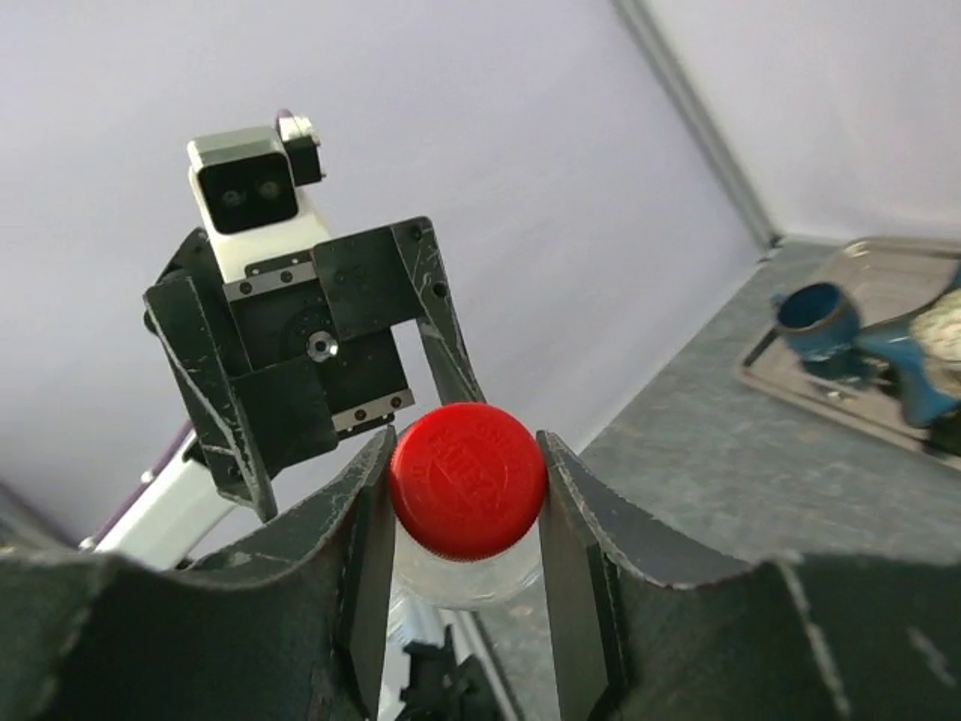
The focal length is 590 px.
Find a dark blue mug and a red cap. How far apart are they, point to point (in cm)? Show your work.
Dark blue mug: pixel (816, 319), depth ≈ 69.1 cm
Red cap: pixel (469, 472), depth ≈ 11.5 cm
Gap across the image ≈ 40.9 cm
Depth gap = 69.1 - 11.5 = 57.6 cm
Straight-line distance = √(gap across the image² + depth gap²) = √(40.9² + 57.6²) = 70.6 cm
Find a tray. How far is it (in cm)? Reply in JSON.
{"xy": [892, 277], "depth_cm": 69.5}
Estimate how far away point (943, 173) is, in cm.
61.9
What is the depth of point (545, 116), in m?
0.79
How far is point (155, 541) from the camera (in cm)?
42.5
